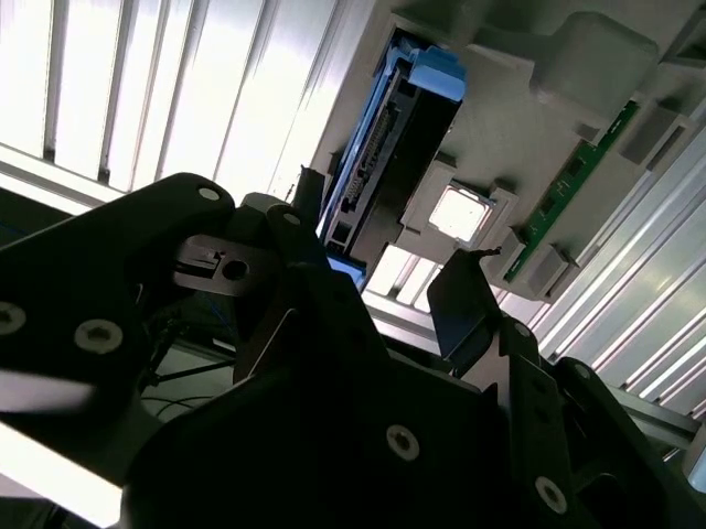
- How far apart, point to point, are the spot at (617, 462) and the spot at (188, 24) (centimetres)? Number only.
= 30.0
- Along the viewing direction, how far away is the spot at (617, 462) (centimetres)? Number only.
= 9.7
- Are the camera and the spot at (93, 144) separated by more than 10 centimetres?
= Yes
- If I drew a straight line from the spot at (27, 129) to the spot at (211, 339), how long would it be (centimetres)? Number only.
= 102.6
